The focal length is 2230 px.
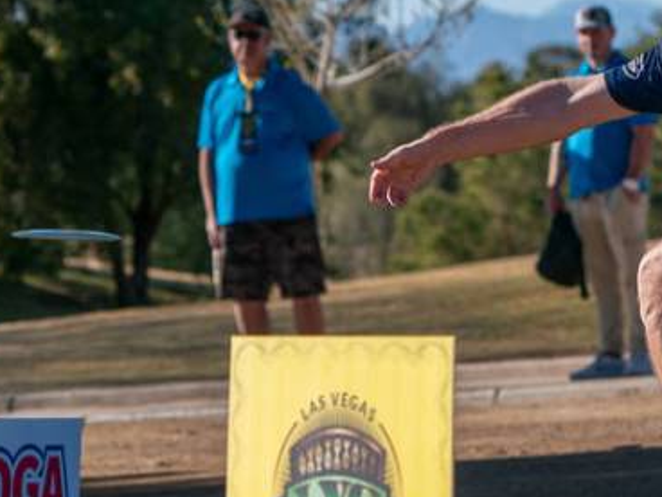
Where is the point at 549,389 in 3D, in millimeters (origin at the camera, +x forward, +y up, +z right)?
(15532, -988, 1523)

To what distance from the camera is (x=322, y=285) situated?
39.1ft

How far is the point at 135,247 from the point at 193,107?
3190 mm

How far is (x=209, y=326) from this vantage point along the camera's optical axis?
23.8 m

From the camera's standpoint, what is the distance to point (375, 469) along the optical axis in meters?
3.76

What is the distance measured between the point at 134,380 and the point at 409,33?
26385mm

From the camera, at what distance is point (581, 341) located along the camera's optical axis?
20082 millimetres

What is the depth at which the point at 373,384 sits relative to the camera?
3747 mm

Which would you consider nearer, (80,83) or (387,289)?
(387,289)

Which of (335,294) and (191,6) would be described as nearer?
(335,294)

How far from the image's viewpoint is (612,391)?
48.7ft

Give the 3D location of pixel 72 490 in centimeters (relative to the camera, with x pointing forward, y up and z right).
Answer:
(788, -84, -89)

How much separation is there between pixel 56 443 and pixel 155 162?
39085 millimetres

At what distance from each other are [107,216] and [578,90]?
42.2 m

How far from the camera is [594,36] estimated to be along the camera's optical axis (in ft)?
46.3

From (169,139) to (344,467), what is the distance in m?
42.0

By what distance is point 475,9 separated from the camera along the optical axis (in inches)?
1713

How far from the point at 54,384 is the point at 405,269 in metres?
42.1

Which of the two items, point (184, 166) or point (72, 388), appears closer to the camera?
point (72, 388)

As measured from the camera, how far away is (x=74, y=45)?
44.4m

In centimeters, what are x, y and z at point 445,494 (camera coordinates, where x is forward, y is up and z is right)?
(364, -40, 19)

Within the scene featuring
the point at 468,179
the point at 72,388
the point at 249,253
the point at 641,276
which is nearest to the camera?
the point at 641,276

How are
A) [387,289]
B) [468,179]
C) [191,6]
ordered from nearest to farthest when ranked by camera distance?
1. [387,289]
2. [191,6]
3. [468,179]
